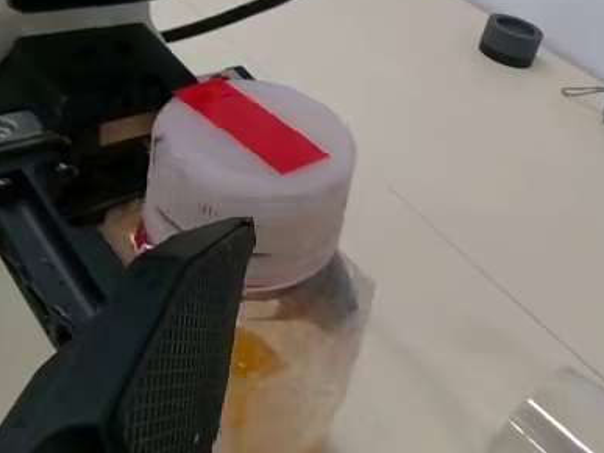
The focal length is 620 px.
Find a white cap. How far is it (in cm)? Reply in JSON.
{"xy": [206, 178], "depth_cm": 11.2}
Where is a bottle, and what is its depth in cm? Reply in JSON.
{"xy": [256, 150], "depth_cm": 12.0}
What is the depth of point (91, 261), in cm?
12.8
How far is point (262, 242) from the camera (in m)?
0.117
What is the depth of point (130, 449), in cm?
5.9
